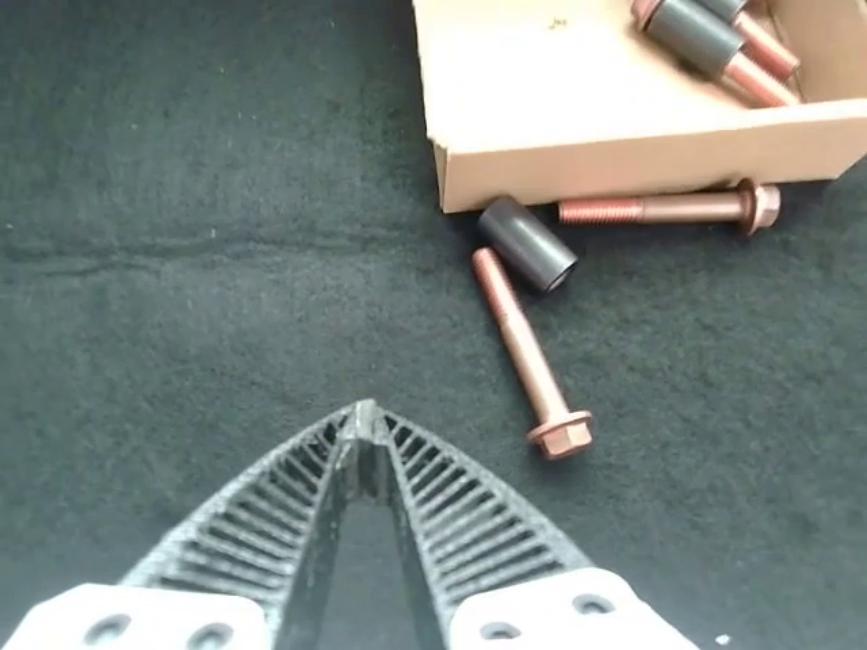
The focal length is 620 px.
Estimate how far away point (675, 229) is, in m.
0.229
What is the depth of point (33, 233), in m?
0.246
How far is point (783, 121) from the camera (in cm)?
19.4
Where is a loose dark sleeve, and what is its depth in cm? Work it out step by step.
Location: (530, 244)
Endpoints: (487, 205), (563, 281)
Size in the image = √((563 − 487)² + (281 − 205)²) = 107 px
Actual size ≈ 3.9 cm
Depth = focal length × actual size ÷ size in the image = 620 × 3.9 ÷ 107 = 22.6 cm
